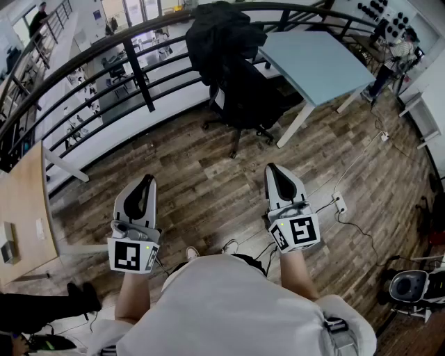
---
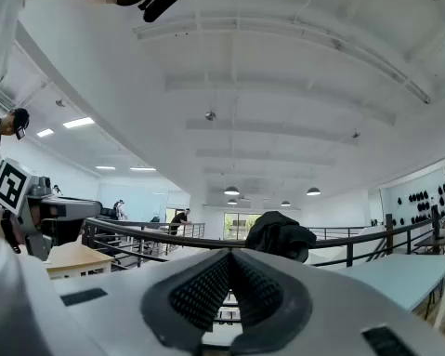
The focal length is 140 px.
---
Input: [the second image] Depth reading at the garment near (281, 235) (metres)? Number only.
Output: 0.53
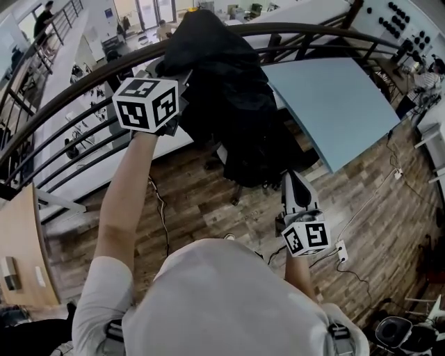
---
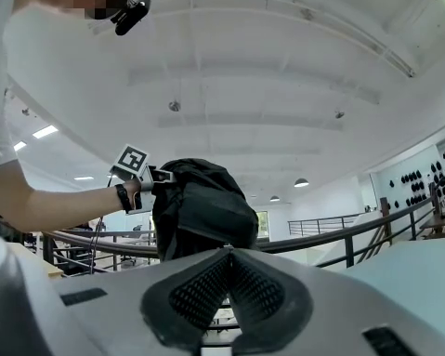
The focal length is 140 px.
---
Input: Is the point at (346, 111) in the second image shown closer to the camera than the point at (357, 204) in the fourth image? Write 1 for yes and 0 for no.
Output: 1
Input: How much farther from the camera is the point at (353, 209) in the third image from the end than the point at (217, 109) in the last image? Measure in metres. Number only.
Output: 0.61
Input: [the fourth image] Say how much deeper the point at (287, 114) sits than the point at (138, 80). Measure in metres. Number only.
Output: 1.11
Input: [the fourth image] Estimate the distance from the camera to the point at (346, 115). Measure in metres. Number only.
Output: 2.80
